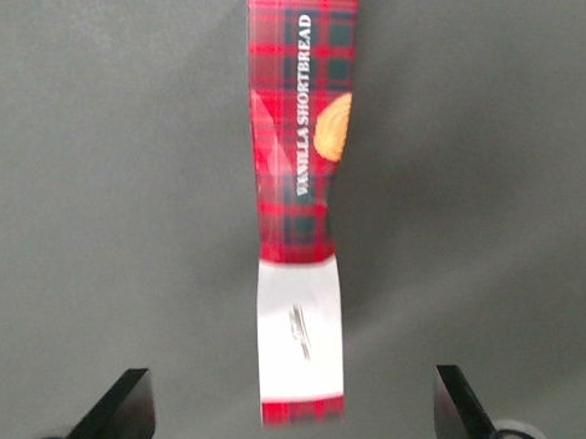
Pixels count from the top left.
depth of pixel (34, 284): 0.308 m
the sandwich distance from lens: sandwich not visible
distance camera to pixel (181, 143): 0.285 m
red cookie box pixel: (301, 170)
